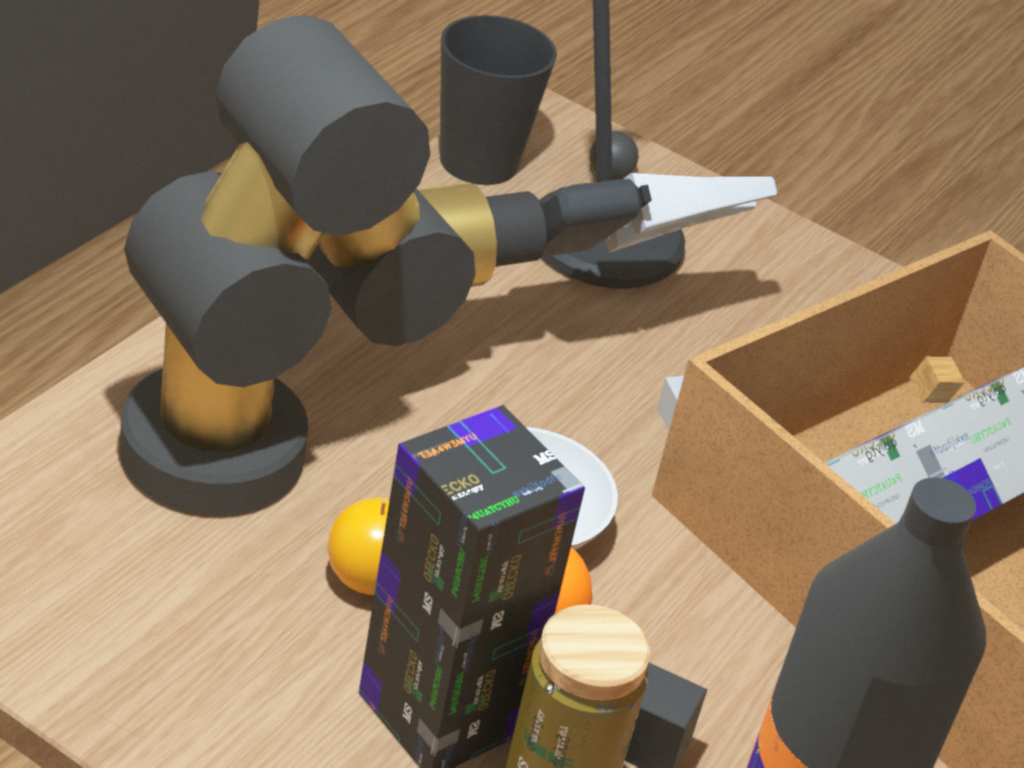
1. Seen from the camera, which is farther off, the box seen at (466, 584) or the point at (640, 345)? Return JSON.
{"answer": "point at (640, 345)"}
2. how far is it the point at (16, 37) to the point at (73, 311)
[m] Round it. Return JSON.
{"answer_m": 0.4}
3. How far does the bottle seen at (882, 647) lie from the point of view of this shot? [m] Round it. Return JSON.
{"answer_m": 1.0}
